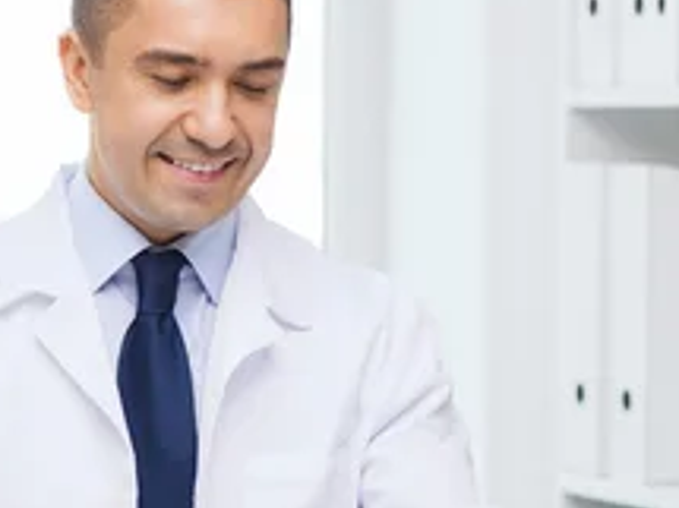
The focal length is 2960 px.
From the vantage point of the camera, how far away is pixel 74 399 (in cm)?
233

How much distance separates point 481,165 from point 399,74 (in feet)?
0.84

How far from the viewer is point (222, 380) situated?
2352 mm

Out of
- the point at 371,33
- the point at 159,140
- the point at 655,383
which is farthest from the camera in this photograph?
the point at 371,33

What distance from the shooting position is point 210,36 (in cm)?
231

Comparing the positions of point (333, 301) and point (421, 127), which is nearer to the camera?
point (333, 301)

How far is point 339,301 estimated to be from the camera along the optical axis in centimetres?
245

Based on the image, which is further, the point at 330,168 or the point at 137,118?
the point at 330,168

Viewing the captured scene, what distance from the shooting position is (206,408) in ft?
7.71

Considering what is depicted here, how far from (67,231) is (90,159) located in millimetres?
72

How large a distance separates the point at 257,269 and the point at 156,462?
190 mm

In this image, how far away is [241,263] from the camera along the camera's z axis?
2.42m

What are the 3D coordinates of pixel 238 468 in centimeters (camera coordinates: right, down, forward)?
(-8, 17, 236)

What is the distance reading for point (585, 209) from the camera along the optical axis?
10.5 ft

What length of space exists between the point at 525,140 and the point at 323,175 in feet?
1.06

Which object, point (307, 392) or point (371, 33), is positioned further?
point (371, 33)

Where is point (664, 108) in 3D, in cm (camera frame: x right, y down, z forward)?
(36, -16, 327)

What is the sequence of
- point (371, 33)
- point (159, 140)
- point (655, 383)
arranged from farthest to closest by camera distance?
point (371, 33) > point (655, 383) > point (159, 140)

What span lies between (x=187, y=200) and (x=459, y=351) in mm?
1291

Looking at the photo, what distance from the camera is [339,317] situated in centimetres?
244

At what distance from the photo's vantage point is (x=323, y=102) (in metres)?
3.75

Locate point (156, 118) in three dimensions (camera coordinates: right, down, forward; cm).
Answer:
(-14, -11, 232)

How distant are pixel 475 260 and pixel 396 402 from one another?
1.12m
